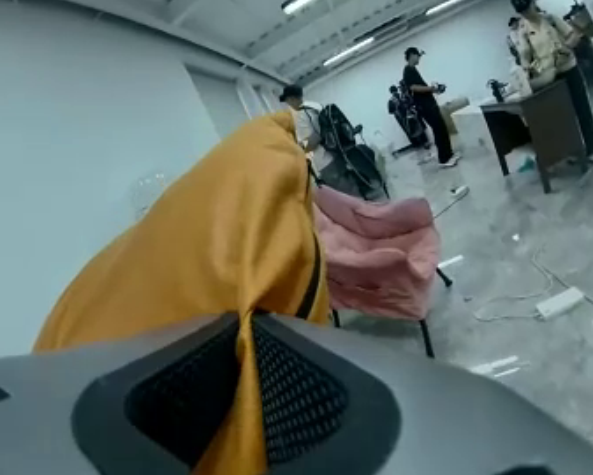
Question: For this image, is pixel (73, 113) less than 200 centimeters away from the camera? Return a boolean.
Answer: True

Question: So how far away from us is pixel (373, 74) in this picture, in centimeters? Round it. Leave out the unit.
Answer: 473

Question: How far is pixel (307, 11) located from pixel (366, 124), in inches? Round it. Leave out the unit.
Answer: 103

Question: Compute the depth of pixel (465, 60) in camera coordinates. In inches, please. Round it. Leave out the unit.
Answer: 170

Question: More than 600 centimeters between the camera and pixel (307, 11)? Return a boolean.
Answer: False

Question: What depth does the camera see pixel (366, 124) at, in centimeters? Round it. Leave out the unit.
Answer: 511

